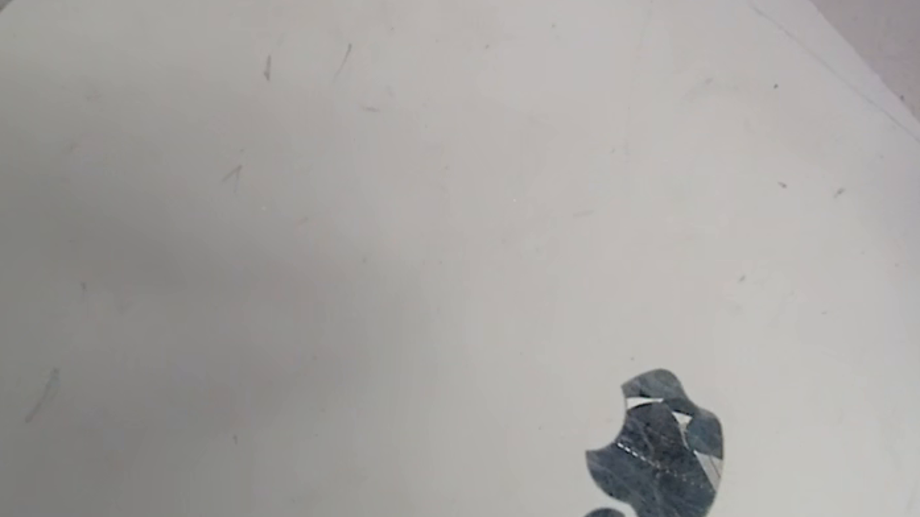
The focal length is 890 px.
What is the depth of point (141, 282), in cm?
16.2
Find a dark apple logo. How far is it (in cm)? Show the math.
Location: (655, 470)
Opposite edges: (621, 500), (703, 409)
Size in pixels = √((703 − 621)² + (500 − 409)²) = 122 px
Real size ≈ 2.6 cm
Distance from the camera = focal length × real size / size in pixels = 890 × 2.6 / 122 = 19.0 cm
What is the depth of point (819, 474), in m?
0.195
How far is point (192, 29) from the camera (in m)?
0.174
